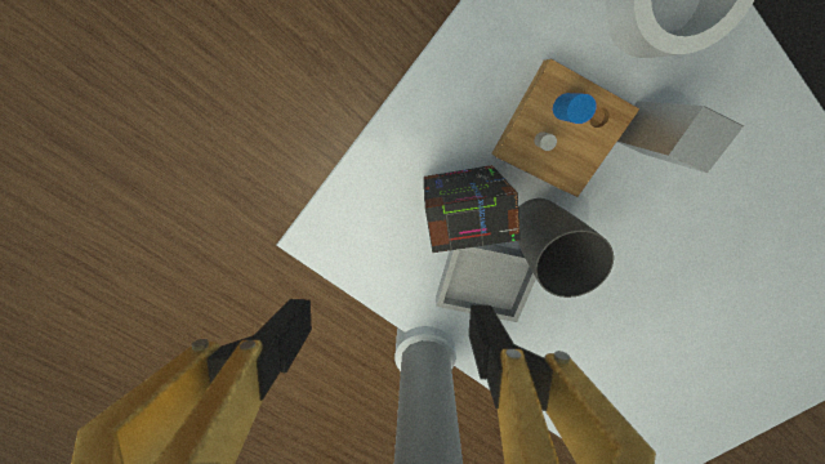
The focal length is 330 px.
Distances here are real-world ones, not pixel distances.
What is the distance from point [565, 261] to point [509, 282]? 8.9 cm
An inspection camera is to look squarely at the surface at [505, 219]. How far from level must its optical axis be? 90°
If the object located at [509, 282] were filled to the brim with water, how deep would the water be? 1.6 cm
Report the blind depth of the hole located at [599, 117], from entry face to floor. 1.0 cm
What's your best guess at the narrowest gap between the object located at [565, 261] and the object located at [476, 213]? 2.2 cm
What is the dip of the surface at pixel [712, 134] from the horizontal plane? 0°
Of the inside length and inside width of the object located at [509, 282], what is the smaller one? 8.1 cm
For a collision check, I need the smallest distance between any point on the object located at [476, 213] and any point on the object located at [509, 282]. 3.7 cm
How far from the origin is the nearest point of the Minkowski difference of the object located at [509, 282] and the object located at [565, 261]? 1.1 cm
